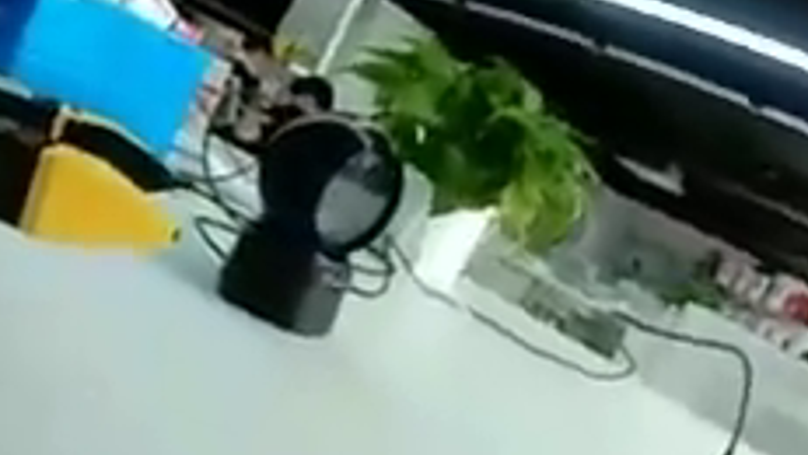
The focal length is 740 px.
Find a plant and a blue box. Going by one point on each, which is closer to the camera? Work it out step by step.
Plant: at (477, 131), depth ≈ 90.6 cm
Blue box: at (50, 33), depth ≈ 58.8 cm
Depths: 58.8 < 90.6
Closer to the camera: blue box
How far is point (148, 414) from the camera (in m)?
0.262
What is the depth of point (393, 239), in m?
1.009
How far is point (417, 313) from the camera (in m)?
0.726
